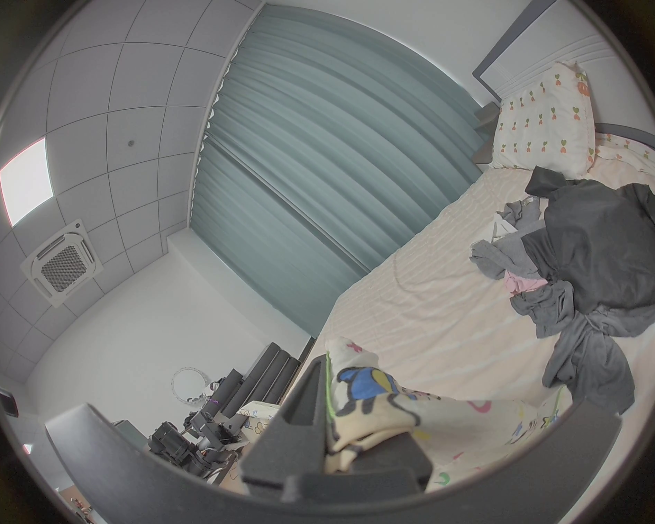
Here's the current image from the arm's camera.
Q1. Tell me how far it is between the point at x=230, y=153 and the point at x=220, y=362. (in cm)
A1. 271.9

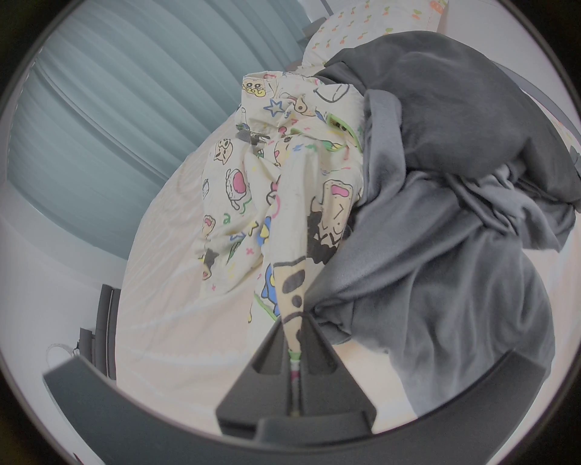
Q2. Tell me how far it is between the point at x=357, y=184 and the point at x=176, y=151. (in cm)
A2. 144.9

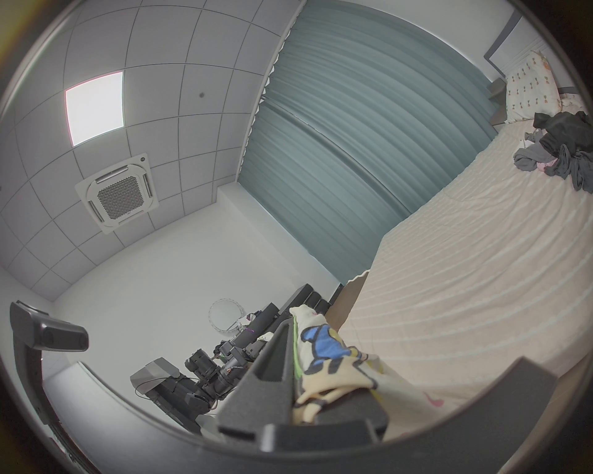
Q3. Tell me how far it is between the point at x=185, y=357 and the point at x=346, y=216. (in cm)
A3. 290.5

